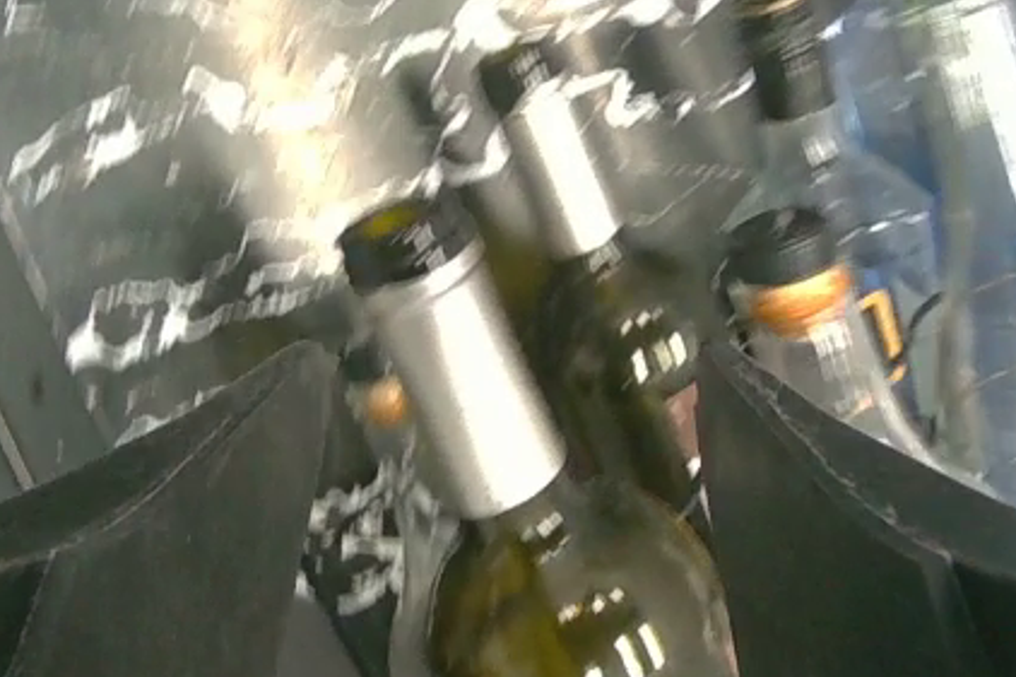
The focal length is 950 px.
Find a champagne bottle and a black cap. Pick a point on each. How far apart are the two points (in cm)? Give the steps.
Champagne bottle: pixel (617, 345), depth ≈ 32.5 cm
Black cap: pixel (783, 249), depth ≈ 23.2 cm
Gap in the image plane ≈ 4.6 cm
Depth gap = 32.5 − 23.2 = 9.3 cm
Total distance = √(gap in the image plane² + depth gap²) = √(4.6² + 9.3²) = 10.4 cm
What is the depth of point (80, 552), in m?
0.068
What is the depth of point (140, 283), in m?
0.323
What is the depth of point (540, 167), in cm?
30.9
